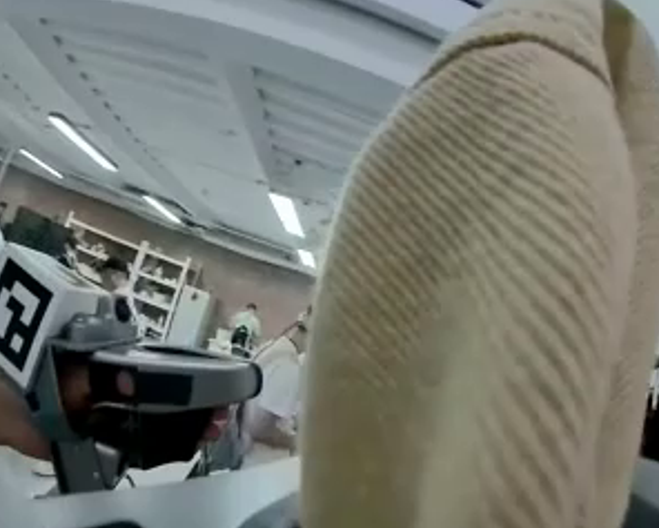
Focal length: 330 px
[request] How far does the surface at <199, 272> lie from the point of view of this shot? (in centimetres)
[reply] 528.5
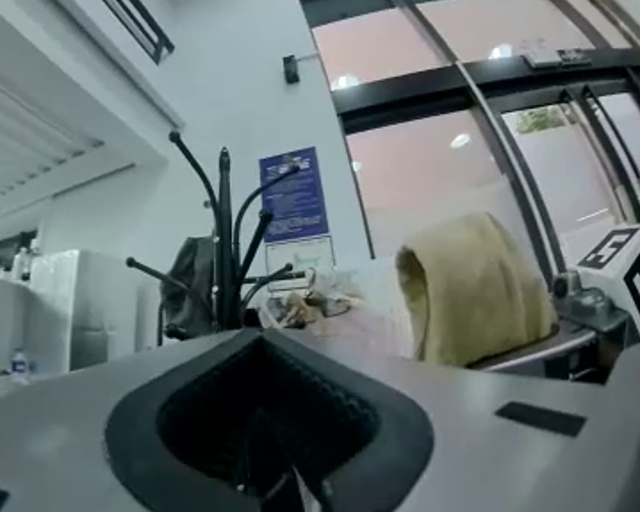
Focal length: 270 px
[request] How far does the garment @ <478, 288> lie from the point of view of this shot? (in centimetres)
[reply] 19.3
